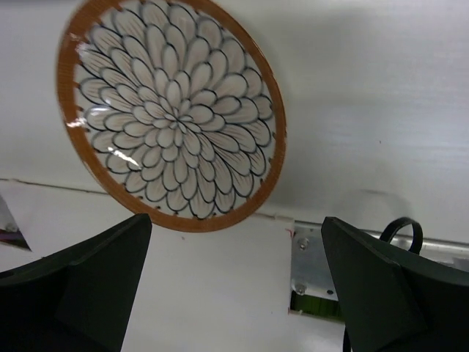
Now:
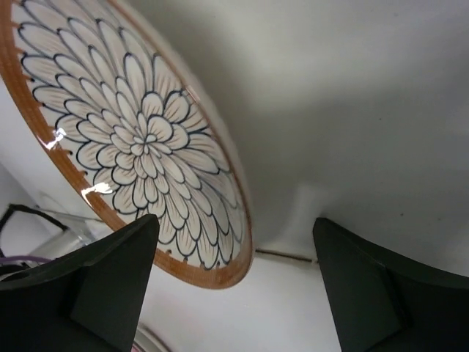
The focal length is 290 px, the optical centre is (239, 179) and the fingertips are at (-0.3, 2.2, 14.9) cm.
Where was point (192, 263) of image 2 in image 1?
[183, 216]
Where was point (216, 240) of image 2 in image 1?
[213, 198]
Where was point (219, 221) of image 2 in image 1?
[220, 185]
